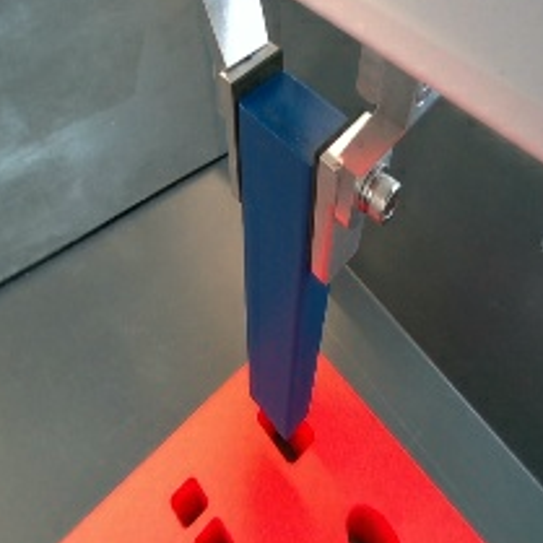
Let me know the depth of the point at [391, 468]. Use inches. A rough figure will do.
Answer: 10 inches.
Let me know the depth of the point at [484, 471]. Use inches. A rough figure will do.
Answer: 12 inches.
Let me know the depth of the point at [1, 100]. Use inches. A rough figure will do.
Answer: 15 inches.
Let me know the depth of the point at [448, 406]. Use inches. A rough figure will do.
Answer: 13 inches.
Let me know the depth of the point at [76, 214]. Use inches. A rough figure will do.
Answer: 16 inches.
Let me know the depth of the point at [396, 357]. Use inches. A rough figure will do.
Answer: 14 inches.
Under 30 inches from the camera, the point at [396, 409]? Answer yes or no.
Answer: Yes.
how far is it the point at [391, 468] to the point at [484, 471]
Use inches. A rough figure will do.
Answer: 4 inches.
